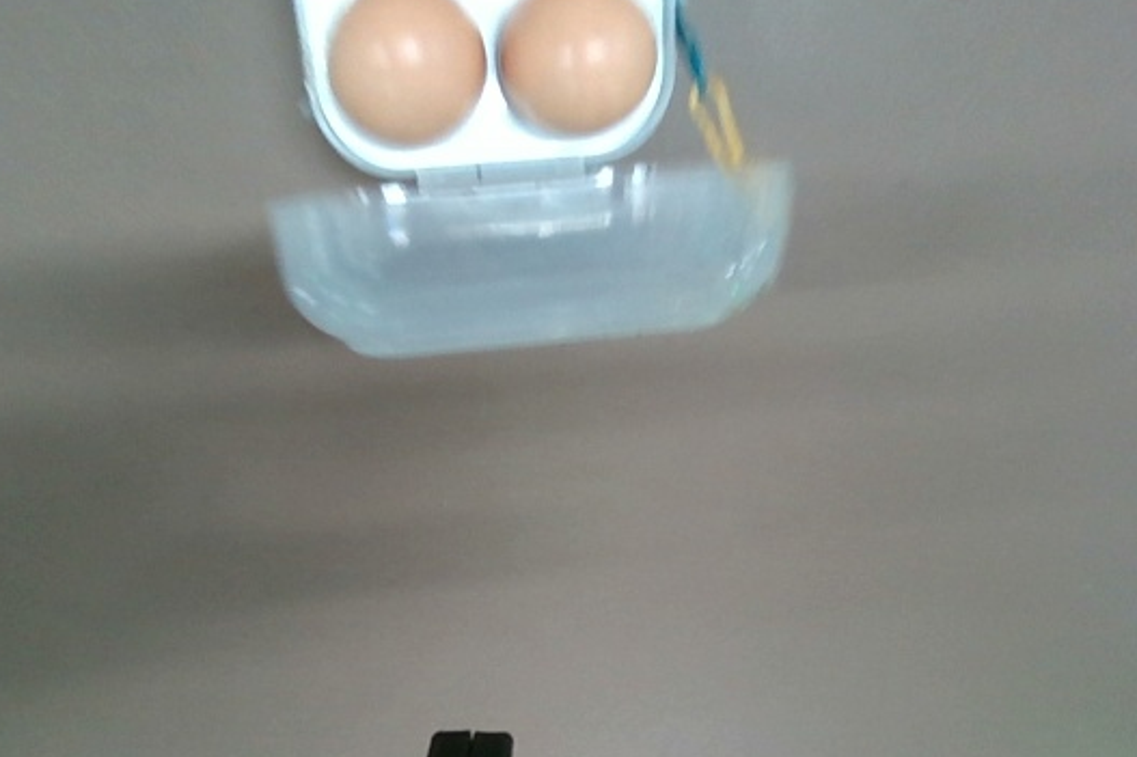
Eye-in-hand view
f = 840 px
The width of the egg at pixel column 408, row 57 is 38 mm.
